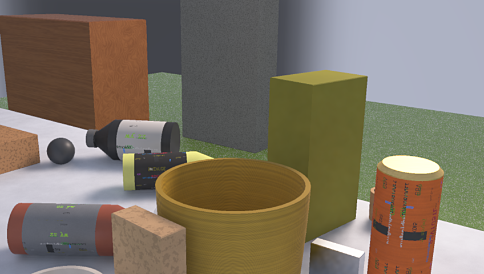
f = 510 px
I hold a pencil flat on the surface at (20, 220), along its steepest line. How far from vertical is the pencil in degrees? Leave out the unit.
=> 43
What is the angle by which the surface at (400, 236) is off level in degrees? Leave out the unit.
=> 90
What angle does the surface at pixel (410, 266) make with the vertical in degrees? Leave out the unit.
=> 0
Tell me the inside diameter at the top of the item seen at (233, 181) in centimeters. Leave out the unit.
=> 13
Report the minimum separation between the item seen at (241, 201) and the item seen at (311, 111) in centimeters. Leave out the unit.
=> 5
